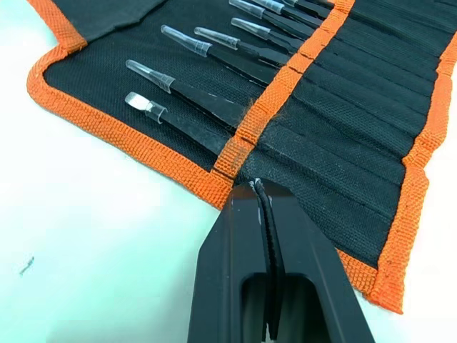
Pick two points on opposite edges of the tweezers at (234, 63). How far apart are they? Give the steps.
Real span ≈ 5.7 cm
Edge pixels: (170, 38), (272, 79)
Span in pixels = √((272 − 170)² + (79 − 38)²) = 110 px
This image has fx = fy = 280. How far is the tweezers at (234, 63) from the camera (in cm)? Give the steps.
Depth = focal length × real span / span in pixels = 280 × 5.7 / 110 = 14.5 cm
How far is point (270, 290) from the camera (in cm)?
6.2
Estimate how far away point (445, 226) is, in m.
0.11
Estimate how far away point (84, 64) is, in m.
0.13
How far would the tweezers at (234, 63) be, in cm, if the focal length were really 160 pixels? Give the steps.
Depth = focal length × real span / span in pixels = 160 × 5.7 / 110 = 8.3 cm
